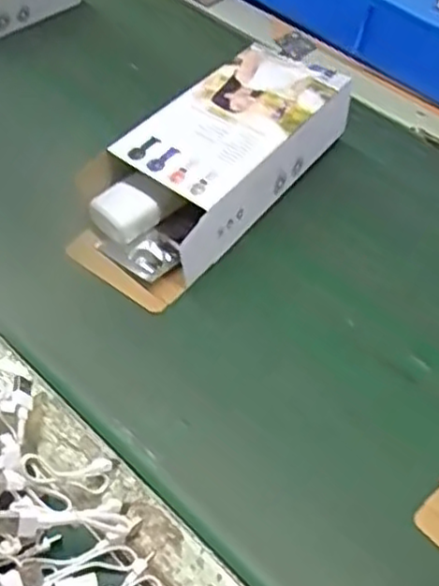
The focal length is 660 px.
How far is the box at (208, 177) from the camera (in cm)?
52.2
